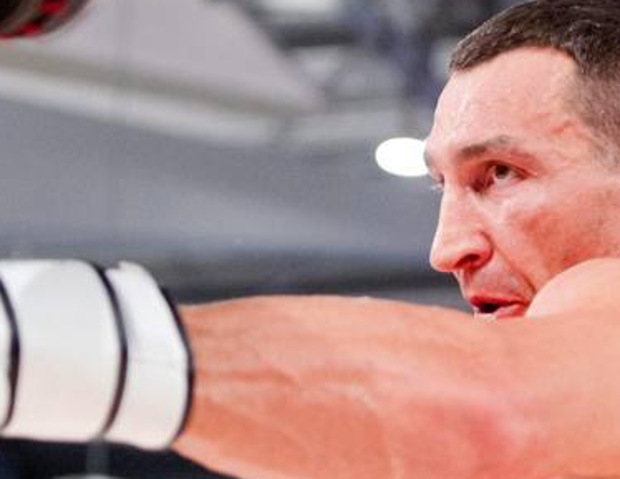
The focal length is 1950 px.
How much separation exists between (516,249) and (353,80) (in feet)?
27.4

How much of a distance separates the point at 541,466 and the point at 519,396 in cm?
7

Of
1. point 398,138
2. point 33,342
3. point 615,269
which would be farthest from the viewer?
point 398,138

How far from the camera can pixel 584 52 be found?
87.3 inches

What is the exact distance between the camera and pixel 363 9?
27.1ft

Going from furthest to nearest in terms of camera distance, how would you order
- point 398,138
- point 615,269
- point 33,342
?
point 398,138, point 615,269, point 33,342

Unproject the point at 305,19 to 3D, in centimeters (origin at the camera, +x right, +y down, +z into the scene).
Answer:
(-2, -90, 794)

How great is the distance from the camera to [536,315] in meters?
1.80

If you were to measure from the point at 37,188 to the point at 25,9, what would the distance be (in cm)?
947

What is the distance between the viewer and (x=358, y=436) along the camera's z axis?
160cm

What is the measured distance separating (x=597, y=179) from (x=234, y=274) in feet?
33.8

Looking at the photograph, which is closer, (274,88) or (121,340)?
(121,340)

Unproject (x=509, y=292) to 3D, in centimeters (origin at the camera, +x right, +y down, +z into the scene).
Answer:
(23, 6, 223)

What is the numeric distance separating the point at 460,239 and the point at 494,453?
63 cm

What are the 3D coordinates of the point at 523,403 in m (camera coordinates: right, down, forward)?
(0.18, 0.14, 1.64)

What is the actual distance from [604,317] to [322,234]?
9.38m

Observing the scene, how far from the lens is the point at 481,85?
87.9 inches

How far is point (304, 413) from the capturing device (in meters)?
1.59

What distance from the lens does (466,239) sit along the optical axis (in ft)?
7.27

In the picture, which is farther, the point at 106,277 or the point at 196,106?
the point at 196,106

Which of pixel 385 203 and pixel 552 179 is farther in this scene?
pixel 385 203

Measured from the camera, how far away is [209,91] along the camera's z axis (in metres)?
10.4

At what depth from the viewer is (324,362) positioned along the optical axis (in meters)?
1.62
